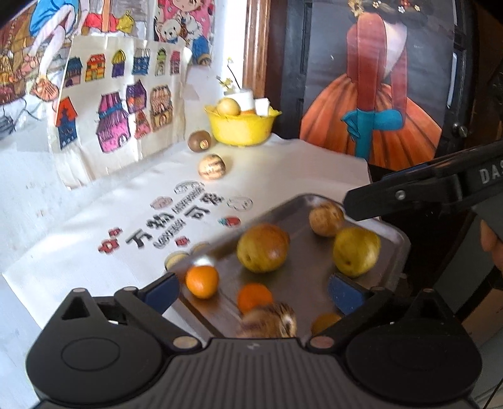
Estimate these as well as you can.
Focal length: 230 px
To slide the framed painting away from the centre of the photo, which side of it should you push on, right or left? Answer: left
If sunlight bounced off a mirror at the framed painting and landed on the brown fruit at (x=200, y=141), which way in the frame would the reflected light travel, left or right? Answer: left
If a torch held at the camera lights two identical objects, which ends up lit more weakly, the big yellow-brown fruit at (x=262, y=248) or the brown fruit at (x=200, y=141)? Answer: the brown fruit
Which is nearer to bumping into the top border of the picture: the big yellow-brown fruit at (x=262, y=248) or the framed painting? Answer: the framed painting
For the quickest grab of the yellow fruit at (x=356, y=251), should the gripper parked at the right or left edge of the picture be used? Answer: right
